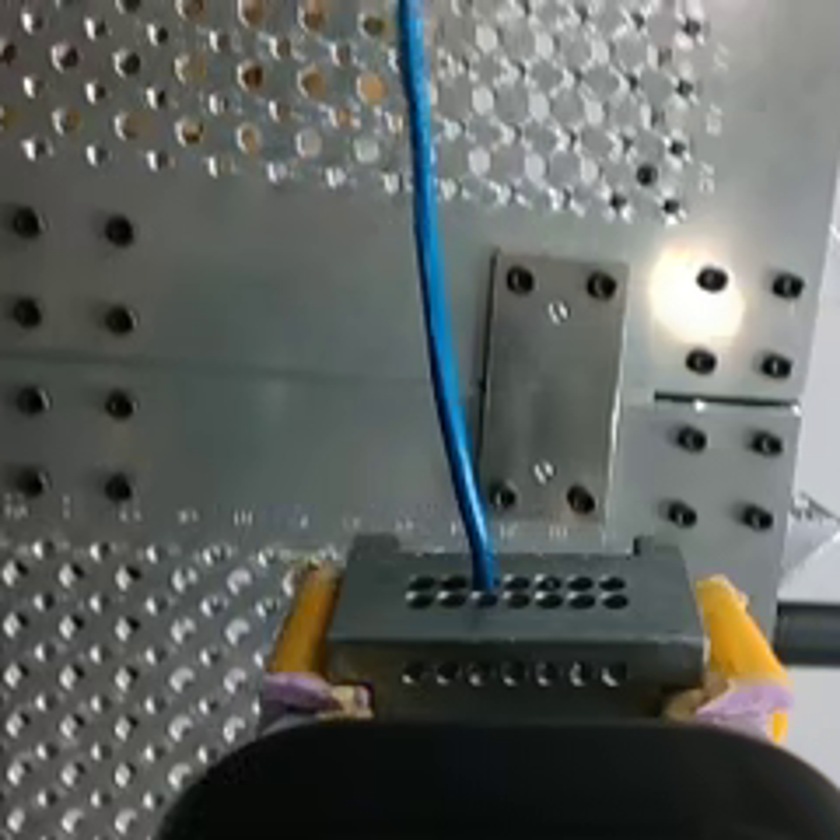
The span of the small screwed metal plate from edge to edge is 5.0 cm.
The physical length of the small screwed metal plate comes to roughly 9.8 cm.
